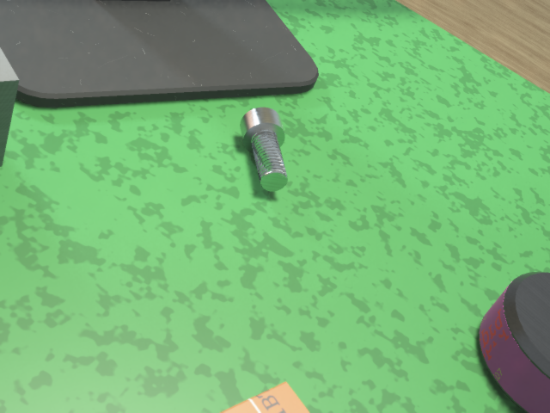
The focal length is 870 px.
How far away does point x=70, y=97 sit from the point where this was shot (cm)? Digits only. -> 47.9
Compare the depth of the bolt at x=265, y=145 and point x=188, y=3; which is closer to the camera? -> bolt at x=265, y=145
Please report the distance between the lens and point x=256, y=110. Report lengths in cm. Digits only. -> 50.6
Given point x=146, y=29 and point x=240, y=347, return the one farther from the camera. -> point x=146, y=29
